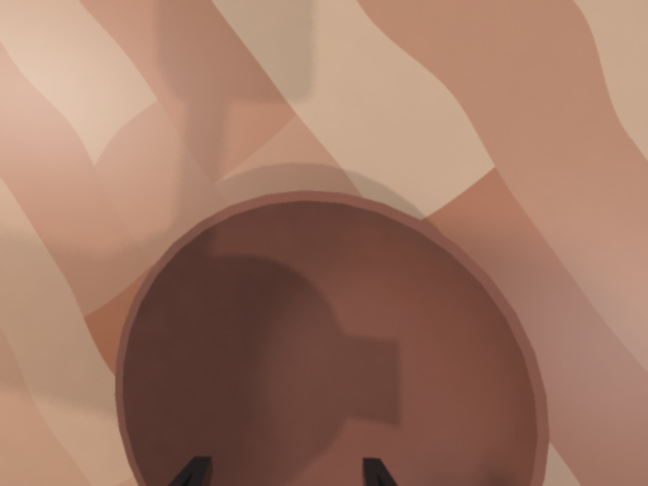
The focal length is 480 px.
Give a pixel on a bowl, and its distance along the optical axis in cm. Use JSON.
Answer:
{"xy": [327, 355], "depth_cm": 17.8}

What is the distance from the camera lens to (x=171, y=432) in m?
0.17

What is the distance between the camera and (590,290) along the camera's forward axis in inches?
6.23

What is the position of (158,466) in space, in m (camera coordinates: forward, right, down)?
(0.168, -0.058, 0.079)

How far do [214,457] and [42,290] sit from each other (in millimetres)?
109

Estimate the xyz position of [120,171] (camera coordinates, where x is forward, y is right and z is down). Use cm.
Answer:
(19.8, -8.5, -3.0)

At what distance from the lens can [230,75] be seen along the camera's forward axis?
183 millimetres

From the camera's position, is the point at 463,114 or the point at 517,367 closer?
the point at 517,367

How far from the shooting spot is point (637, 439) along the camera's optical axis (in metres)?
0.16

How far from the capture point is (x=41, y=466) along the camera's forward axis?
0.722 ft

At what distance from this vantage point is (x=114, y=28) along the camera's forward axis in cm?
19.4

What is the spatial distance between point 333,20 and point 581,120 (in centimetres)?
9.2

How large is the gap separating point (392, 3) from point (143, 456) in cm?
18.0

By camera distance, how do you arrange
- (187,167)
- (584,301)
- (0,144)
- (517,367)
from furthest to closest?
(0,144) → (187,167) → (584,301) → (517,367)

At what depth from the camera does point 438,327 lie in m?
0.16

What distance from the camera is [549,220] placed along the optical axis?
0.523 ft

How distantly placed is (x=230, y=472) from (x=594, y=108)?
18.1 centimetres

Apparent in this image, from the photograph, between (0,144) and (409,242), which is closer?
(409,242)
